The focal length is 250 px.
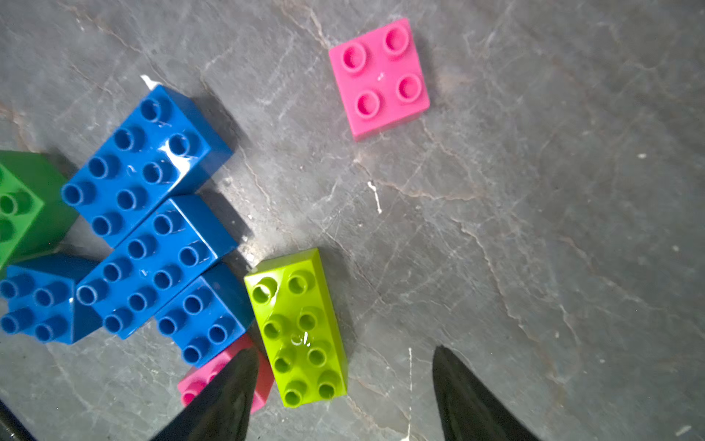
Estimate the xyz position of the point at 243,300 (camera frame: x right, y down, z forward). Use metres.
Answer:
(-0.052, 0.038, 0.124)

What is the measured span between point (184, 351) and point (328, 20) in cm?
15.3

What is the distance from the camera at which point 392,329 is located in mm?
131

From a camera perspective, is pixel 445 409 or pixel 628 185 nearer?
pixel 445 409

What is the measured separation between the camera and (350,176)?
0.393ft

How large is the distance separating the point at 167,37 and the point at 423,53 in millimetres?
117

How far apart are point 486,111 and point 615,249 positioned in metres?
0.090

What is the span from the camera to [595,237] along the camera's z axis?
120mm

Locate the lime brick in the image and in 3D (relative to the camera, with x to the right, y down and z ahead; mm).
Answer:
(301,328), at (-20, 44, 107)

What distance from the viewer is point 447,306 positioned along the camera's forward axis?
5.03 inches

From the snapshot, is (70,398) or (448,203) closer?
(448,203)

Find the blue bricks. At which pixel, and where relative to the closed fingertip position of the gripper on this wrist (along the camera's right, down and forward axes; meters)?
(153, 164), offset (-0.078, -0.071, 0.004)

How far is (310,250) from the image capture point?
12.3 centimetres

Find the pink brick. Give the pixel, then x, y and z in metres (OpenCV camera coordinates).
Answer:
(379, 76), at (0.013, -0.052, 0.096)

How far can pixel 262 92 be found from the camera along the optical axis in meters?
0.115

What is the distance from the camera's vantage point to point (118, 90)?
0.118 m

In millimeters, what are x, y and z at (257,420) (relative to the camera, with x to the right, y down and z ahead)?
(-51, 108, 142)

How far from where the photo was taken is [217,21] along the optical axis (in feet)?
0.366

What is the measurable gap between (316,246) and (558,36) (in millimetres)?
140
